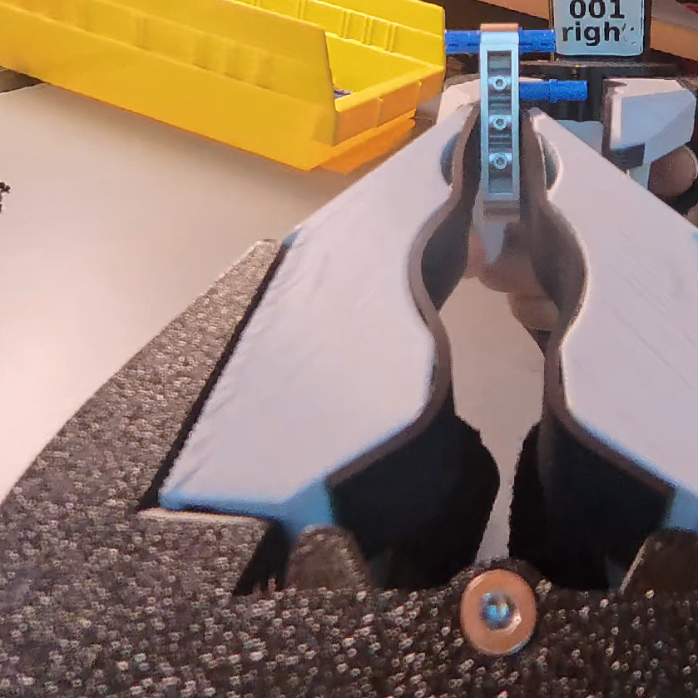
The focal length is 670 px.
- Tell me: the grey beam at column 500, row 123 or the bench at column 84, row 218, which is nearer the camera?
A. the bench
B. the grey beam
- B
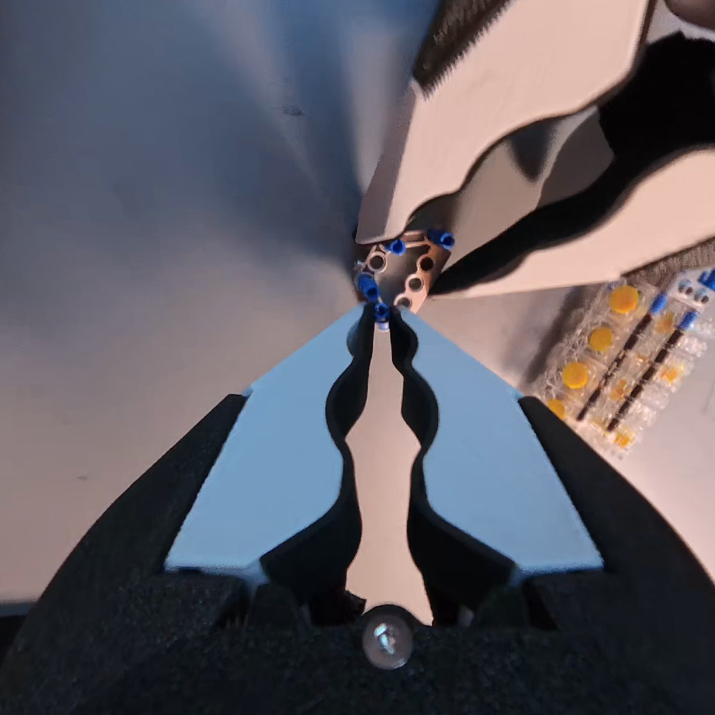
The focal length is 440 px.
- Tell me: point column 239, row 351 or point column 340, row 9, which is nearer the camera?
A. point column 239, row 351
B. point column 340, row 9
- B
